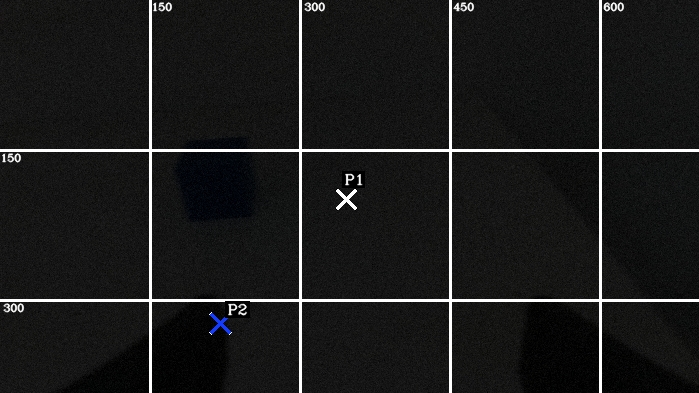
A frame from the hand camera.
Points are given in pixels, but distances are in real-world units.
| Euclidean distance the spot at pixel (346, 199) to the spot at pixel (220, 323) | 320mm |
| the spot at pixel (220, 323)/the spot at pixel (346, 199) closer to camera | the spot at pixel (220, 323) |
